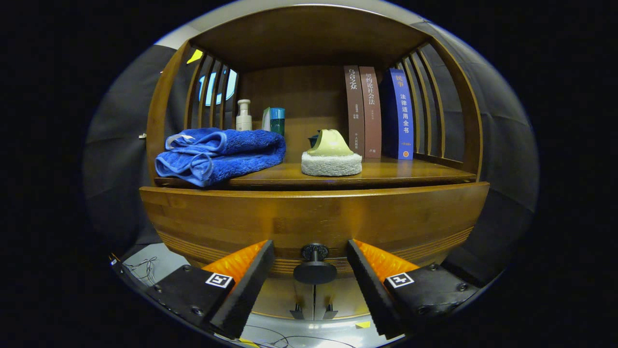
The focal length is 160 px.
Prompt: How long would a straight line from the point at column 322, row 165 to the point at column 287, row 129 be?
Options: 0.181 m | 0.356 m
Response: 0.356 m

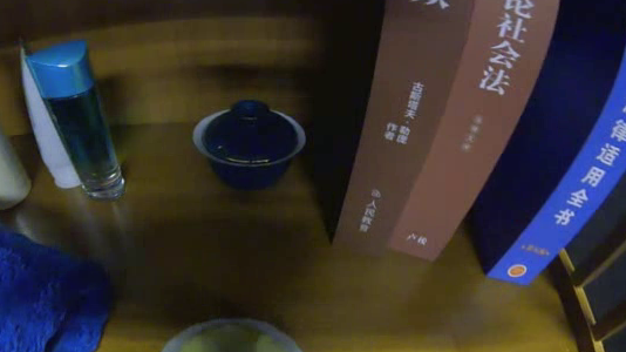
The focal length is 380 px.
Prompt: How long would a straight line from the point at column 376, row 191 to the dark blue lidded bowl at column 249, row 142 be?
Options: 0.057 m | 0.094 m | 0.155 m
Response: 0.094 m

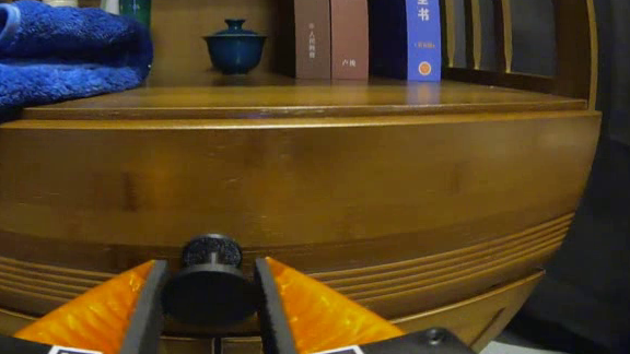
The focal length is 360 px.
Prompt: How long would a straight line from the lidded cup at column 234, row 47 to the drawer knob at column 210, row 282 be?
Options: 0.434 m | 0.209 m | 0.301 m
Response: 0.301 m

